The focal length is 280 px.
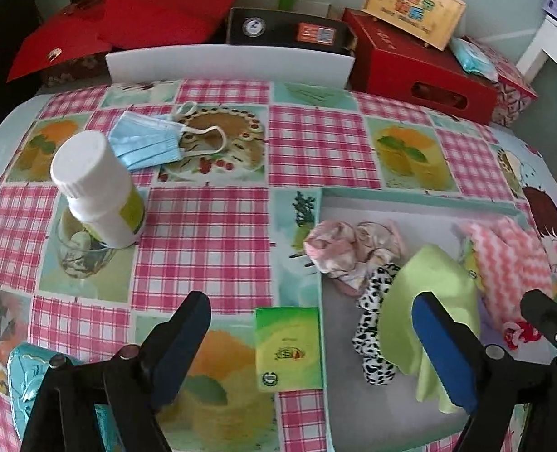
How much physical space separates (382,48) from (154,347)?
20.28 inches

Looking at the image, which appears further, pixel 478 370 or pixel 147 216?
pixel 147 216

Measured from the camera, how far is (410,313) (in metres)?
0.181

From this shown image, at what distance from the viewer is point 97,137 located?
161mm

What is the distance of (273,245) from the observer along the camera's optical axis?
0.248 m

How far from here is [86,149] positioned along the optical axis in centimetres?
15.5

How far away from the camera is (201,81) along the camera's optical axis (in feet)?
1.117

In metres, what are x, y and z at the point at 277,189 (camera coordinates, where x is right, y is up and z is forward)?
(-0.001, 0.036, 0.275)

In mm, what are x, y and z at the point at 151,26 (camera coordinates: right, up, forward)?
(-202, 297, 308)

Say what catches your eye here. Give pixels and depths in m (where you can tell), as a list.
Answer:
- glass (80, 253)
- spotted cloth (372, 316): 0.190 m
- mask (150, 139): 0.262 m
- teal packet (39, 380)
- white bottle (98, 189): 0.163 m
- pink floral cloth (347, 246): 0.209 m

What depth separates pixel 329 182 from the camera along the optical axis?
0.285 metres

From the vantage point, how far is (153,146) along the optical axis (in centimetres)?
25.9

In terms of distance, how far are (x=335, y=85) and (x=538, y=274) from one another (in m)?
0.408

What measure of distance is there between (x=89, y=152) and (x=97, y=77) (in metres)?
0.506

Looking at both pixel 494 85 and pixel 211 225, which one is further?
pixel 494 85

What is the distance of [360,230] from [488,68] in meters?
0.538

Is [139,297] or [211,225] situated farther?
[211,225]

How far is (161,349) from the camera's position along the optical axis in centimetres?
7.7
